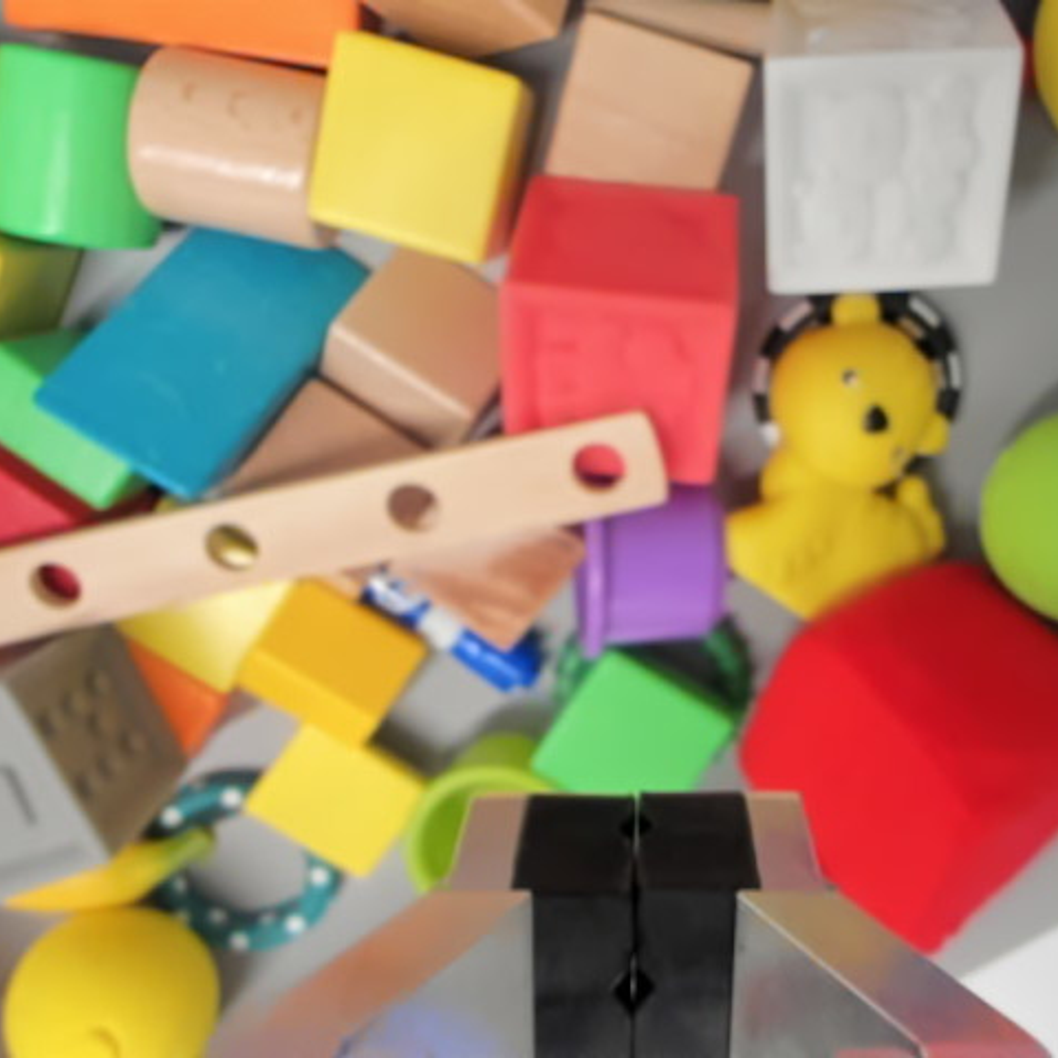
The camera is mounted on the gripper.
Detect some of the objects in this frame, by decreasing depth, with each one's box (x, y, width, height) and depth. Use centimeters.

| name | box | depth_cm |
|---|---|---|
| yellow wooden block | [245, 727, 180, 150] | 35.2 |
| yellow ball | [4, 908, 214, 150] | 34.3 |
| yellow wooden block | [119, 582, 172, 110] | 33.3 |
| green wooden block | [533, 650, 203, 146] | 33.2 |
| yellow wooden block | [238, 582, 190, 163] | 32.1 |
| yellow bear toy | [727, 295, 227, 324] | 29.5 |
| blue wooden block | [37, 229, 331, 269] | 28.7 |
| yellow wooden block | [311, 33, 220, 229] | 26.8 |
| white cube | [765, 0, 260, 293] | 25.6 |
| red cube | [500, 176, 238, 309] | 25.2 |

